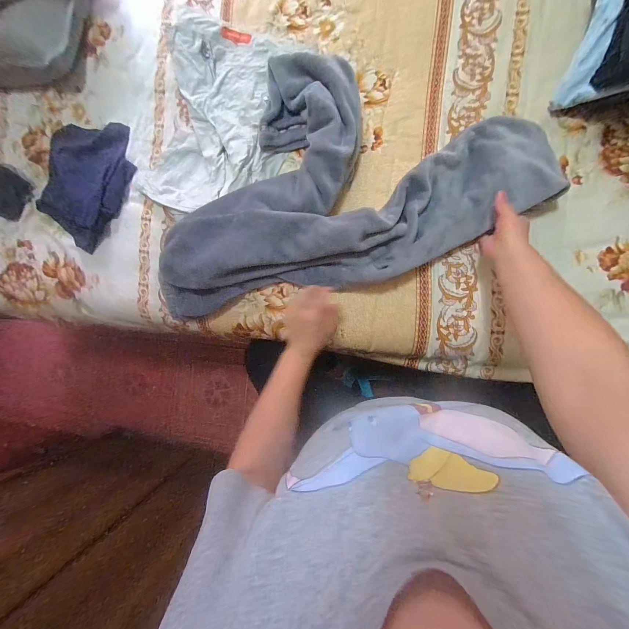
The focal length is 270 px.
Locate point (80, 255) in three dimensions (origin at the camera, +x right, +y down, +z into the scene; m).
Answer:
(-0.549, -0.137, 0.622)

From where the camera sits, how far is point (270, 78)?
1.767 feet

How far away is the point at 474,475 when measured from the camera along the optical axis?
22.3cm

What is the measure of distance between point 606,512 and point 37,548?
3.055ft

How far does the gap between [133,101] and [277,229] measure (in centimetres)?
52.6

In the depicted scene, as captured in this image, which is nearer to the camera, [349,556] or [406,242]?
[349,556]

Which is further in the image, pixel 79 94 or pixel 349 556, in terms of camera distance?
pixel 79 94

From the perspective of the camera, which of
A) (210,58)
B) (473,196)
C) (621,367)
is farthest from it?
(210,58)

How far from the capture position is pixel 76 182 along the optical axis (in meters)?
0.582

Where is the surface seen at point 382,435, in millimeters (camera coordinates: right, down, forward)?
(72, 126, 277)

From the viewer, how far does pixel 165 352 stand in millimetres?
1121

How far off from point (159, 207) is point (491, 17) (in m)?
0.770

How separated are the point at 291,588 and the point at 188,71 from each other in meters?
0.865

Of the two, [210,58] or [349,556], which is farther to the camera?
[210,58]

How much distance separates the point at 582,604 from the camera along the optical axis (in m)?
0.144

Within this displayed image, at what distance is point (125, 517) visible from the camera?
2.659ft

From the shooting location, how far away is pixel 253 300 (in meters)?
0.573

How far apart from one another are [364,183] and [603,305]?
0.492m

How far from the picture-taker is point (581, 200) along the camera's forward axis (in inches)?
19.19

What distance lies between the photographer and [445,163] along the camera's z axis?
0.480 meters

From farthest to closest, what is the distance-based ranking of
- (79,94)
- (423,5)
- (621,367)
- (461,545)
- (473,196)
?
1. (79,94)
2. (423,5)
3. (473,196)
4. (621,367)
5. (461,545)

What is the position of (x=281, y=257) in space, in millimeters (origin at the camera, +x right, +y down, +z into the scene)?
(-62, -107, 502)

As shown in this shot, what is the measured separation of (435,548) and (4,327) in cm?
175.3
